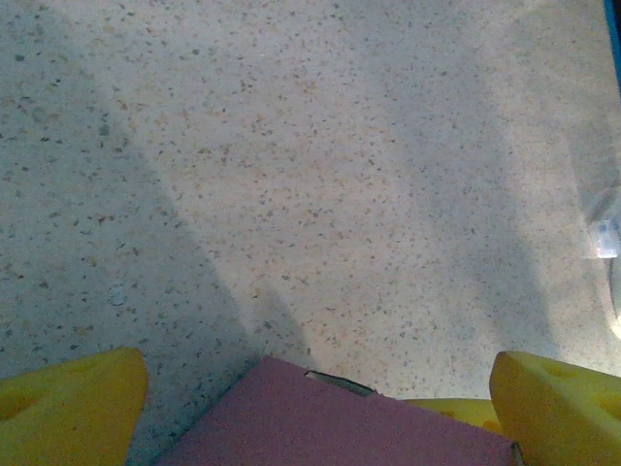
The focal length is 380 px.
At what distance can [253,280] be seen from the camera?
193mm

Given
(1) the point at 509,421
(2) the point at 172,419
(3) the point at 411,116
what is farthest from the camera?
(3) the point at 411,116

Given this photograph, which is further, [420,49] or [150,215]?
[420,49]

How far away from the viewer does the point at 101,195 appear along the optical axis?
160mm

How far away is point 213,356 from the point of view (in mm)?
177

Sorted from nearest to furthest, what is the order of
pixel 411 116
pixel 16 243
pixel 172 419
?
pixel 16 243, pixel 172 419, pixel 411 116

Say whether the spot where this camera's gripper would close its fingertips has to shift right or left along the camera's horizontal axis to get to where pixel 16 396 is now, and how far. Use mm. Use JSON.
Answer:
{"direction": "left", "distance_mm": 57}

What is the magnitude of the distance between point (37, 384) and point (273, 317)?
129 mm

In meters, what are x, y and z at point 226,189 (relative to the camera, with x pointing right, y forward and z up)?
(-0.042, 0.191, 0.021)

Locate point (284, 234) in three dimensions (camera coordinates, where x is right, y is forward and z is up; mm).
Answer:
(-14, 206, -1)

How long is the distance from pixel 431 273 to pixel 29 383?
0.782 feet

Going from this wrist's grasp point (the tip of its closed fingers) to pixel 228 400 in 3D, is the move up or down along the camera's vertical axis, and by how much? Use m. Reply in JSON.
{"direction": "down", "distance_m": 0.038}

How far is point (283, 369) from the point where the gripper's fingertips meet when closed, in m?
0.08

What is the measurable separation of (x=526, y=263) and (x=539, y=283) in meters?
0.03

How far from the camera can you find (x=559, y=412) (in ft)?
0.22

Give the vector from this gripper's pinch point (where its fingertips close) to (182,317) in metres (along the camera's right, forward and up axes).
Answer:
(-0.059, 0.078, -0.005)

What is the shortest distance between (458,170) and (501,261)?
0.285 ft

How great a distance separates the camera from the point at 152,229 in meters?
0.17

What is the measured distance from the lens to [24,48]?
151 millimetres

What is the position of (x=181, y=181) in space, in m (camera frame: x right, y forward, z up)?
(-0.061, 0.179, 0.024)

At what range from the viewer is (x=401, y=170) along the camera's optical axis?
0.26m

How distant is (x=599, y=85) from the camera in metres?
0.48

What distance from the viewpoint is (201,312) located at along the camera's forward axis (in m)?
0.18

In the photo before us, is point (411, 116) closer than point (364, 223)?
No

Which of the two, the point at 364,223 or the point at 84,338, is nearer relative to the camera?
the point at 84,338

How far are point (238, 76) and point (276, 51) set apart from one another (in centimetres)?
3.2

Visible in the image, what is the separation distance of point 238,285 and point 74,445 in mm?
120
